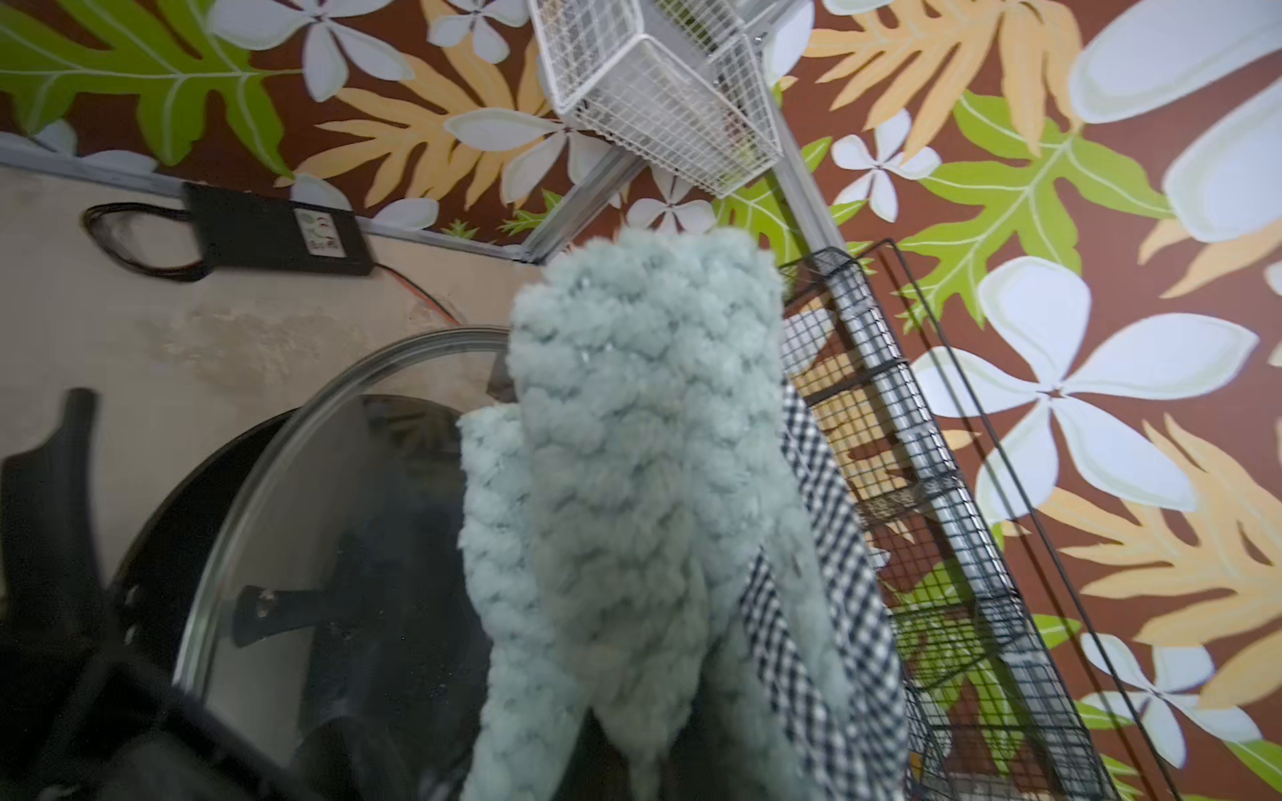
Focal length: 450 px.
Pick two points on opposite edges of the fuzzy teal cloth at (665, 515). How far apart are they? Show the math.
True span ~ 6.8 cm
Opposite edges: (466, 517), (805, 514)
Apparent span = sqrt((805 - 466)**2 + (517 - 514)**2) = 339 px
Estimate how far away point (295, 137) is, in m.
0.447
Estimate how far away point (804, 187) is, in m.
0.487
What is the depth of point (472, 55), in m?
0.443
